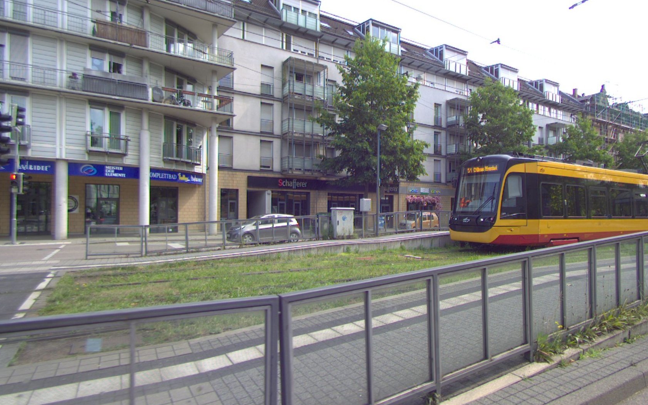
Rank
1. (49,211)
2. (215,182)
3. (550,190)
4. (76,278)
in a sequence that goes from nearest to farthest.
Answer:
(76,278) → (550,190) → (49,211) → (215,182)

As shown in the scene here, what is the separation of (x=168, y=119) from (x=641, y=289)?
2402 centimetres

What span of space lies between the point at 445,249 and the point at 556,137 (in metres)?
43.2

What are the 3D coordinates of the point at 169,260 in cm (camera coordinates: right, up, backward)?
(-395, -144, -990)

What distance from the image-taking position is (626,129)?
5947cm

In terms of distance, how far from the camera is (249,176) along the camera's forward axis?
28.3m

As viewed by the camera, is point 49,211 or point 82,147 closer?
point 82,147

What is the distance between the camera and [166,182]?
25843mm

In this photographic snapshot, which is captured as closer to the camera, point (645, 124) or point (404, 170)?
point (404, 170)

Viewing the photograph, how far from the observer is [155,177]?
995 inches

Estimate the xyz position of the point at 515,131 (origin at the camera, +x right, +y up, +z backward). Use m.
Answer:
(17.93, 6.34, -34.64)

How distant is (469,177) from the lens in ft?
47.2

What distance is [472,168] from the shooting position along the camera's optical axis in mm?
14245

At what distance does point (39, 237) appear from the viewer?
18773mm

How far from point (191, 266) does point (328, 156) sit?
2073 cm

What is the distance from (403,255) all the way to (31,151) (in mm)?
18677

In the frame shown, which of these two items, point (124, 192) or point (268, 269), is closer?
point (268, 269)

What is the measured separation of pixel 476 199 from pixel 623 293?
31.8 feet

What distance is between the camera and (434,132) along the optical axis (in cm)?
3891

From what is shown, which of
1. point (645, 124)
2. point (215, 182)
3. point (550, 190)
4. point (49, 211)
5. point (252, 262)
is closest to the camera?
point (252, 262)

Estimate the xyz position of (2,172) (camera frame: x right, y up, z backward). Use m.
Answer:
(-17.52, 1.58, -21.58)

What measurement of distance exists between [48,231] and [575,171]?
26.3m

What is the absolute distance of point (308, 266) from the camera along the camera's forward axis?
923 centimetres
